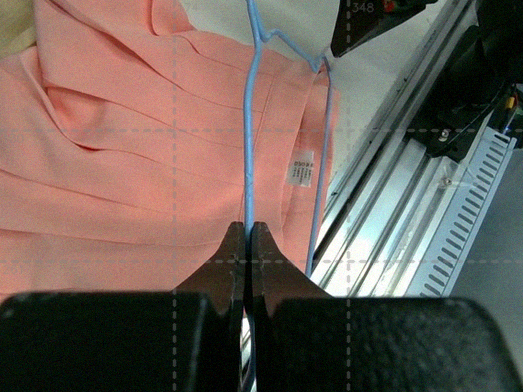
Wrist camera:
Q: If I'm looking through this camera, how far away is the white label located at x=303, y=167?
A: Maybe 37.9 centimetres.
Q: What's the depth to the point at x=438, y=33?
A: Maybe 48.4 centimetres.
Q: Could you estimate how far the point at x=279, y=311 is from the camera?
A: 4.0 centimetres from the camera.
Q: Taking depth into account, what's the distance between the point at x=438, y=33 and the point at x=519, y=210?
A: Just about 25.5 centimetres.
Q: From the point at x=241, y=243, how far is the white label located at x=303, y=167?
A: Looks like 27.0 centimetres.
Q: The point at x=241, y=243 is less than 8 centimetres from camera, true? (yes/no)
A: No
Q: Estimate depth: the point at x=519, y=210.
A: It's about 40.3 centimetres away.
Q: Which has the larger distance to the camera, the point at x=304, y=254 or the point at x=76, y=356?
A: The point at x=304, y=254 is further.
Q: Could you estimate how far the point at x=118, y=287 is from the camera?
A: The camera is 29.8 centimetres from the point at x=118, y=287.
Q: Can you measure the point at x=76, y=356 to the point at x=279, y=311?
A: Best guess: 2.0 centimetres.
